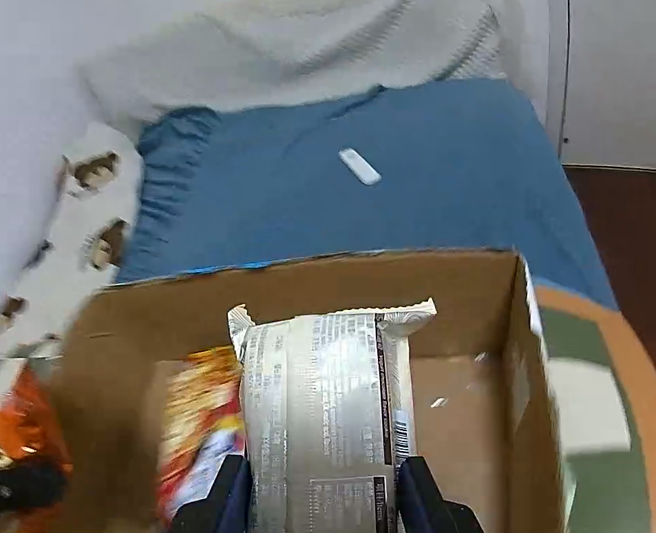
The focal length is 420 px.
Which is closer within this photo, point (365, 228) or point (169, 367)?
point (169, 367)

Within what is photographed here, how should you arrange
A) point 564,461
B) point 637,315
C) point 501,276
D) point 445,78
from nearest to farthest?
point 564,461, point 501,276, point 637,315, point 445,78

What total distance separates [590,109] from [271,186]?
1271mm

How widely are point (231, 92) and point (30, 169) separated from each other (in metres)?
0.72

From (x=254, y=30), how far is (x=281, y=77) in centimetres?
19.3

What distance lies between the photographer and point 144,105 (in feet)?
4.70

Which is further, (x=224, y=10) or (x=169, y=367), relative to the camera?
(x=224, y=10)

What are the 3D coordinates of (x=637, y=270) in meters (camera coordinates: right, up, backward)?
(1.051, 0.043, -1.189)

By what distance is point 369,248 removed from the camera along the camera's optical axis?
2.935 ft

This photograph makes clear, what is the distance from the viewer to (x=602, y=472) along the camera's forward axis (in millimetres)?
200

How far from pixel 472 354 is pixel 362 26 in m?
1.23

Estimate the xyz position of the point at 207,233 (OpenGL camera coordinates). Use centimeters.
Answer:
(-30.1, 8.9, -105.3)

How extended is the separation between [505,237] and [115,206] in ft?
3.41

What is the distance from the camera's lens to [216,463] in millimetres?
254

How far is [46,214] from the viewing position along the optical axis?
1175 mm

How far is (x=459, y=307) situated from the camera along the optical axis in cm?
27.1

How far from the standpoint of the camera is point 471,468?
247 mm

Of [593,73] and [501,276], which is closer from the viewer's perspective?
[501,276]

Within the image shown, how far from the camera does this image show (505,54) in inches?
48.04

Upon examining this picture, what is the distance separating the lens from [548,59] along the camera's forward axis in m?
1.26

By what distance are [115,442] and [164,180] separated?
1083 mm

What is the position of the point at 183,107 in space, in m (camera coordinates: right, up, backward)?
(-0.517, 0.607, -1.440)

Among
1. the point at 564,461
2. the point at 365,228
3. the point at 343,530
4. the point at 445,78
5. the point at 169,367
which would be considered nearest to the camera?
the point at 343,530
